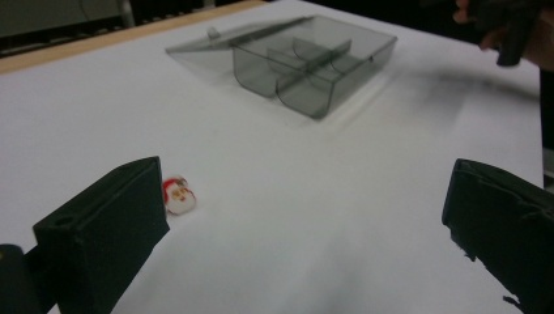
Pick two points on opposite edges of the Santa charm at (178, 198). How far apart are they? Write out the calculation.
True size ≈ 2.6 cm
Endpoints: (170, 177), (184, 212)
Size in pixels = √((184 - 170)² + (212 - 177)²) = 38 px
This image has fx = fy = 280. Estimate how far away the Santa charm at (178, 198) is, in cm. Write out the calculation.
Depth = focal length · true size / size in pixels = 280 · 2.6 / 38 = 19.2 cm
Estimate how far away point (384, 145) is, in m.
0.267
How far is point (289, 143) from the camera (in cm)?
25.9
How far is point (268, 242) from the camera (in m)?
0.181
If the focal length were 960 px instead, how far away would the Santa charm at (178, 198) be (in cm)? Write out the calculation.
Depth = focal length · true size / size in pixels = 960 · 2.6 / 38 = 65.7 cm
